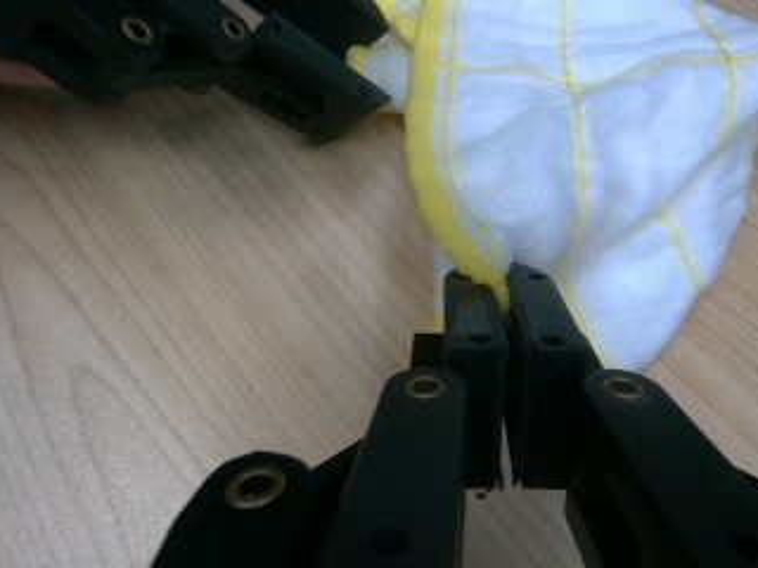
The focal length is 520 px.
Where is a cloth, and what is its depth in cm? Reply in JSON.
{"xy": [588, 107], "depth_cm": 12.1}
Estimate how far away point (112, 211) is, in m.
0.136
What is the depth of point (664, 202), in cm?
12.7
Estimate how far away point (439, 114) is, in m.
0.118
